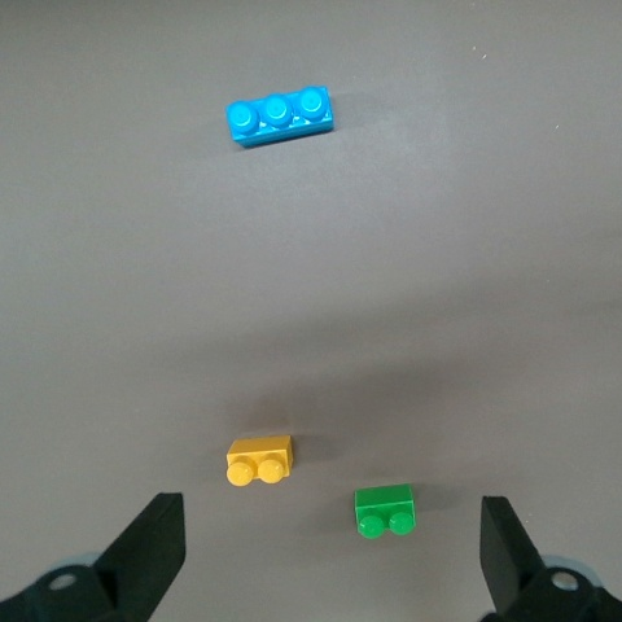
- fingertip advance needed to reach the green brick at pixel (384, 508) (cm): 36.1
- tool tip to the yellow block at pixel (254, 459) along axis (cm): 34.5
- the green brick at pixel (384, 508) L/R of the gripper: right
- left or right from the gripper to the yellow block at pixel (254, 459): left
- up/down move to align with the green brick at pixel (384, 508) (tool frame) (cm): down 17.7
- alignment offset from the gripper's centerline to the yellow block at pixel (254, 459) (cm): left 10.6, down 11.6
